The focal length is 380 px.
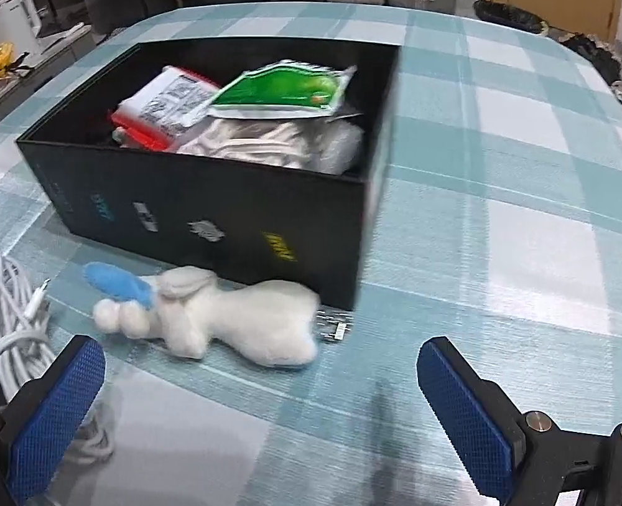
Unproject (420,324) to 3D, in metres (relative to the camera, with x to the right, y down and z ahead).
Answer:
(0.048, 0.031, 0.160)

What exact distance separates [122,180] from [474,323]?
0.538ft

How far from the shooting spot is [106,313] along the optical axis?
0.14 meters

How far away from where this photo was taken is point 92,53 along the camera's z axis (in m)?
0.42

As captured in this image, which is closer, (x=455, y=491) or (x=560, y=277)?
(x=455, y=491)

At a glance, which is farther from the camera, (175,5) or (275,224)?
(175,5)

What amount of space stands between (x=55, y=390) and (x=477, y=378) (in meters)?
0.11

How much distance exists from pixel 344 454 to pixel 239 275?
0.295ft

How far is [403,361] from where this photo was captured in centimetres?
15.0

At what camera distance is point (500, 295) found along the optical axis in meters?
0.17

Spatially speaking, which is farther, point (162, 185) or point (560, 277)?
point (560, 277)

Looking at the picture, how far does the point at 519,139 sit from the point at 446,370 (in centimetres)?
21.9

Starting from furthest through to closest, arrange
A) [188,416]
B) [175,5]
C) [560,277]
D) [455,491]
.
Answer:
[175,5], [560,277], [188,416], [455,491]

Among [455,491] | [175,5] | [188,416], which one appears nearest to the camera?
[455,491]

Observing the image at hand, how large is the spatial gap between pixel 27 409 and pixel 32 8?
1318 mm

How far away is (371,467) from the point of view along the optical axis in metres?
0.12

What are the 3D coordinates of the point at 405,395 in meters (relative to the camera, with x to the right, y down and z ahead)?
(0.038, 0.056, 0.141)

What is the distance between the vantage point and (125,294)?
14.1cm

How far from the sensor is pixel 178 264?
0.596 feet

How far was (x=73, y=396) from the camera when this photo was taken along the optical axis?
0.08 metres

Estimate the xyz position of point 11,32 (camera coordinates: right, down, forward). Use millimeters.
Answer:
(-830, -627, 693)

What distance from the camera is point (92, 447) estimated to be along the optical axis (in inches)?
4.92

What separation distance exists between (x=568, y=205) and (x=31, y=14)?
4.405 feet
